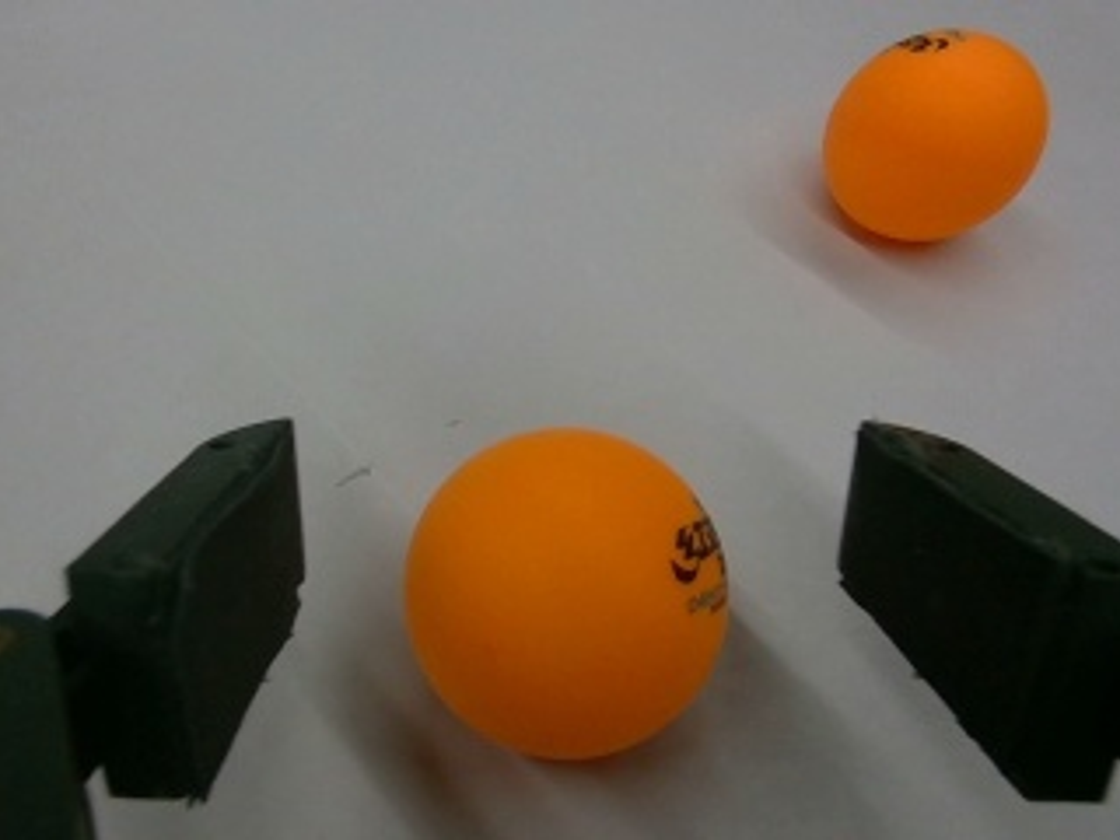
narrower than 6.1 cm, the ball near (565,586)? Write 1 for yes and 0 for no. 1
